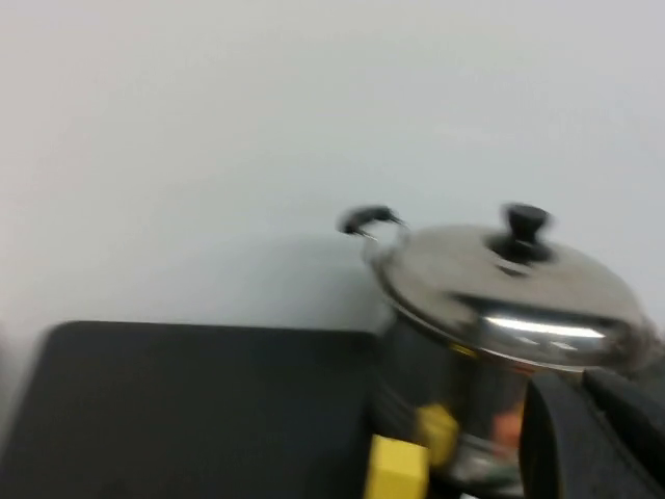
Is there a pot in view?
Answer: yes
